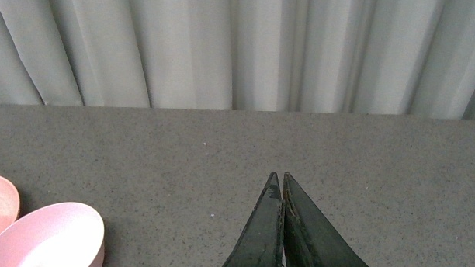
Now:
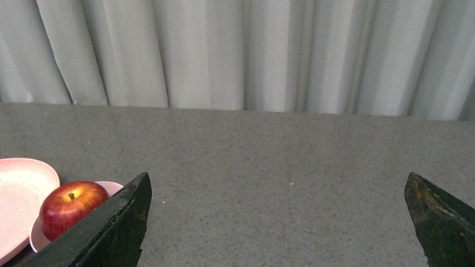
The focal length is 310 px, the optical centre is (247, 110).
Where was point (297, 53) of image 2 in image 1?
[290, 47]
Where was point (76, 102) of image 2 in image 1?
[47, 103]
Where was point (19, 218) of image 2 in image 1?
out of view
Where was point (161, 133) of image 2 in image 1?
[140, 138]
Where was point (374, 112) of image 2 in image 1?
[373, 110]
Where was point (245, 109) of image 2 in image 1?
[234, 108]
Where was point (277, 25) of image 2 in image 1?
[268, 16]
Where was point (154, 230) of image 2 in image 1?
[129, 257]
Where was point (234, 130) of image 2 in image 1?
[221, 133]
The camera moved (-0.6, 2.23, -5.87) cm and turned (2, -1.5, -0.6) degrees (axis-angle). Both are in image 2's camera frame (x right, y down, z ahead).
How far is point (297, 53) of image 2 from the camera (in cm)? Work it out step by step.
Match in image 1: (290, 47)
Lens distortion: small
Corrected for the turn = (290, 47) rotated by (-2, 1.5, 0.6) degrees = (299, 58)
Disparity in y = 58 - 53 = 5 px, too small to triangulate
Depth ≈ 66.6 cm
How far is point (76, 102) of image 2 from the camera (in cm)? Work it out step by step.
Match in image 1: (47, 103)
Lens distortion: small
Corrected for the turn = (47, 103) rotated by (-2, 1.5, 0.6) degrees = (58, 112)
Disparity in x = 58 - 76 = -18 px
Pixels from centre = 58 - 247 = -189 px
Depth = (focal length · move right - pixels from centre · move ahead) / disparity = (310 · (-0.6) - (-189) · (-5.87)) / (-18) = (-186 - 1109.43) / (-18) = -1295.43 / (-18) = 72.0 cm
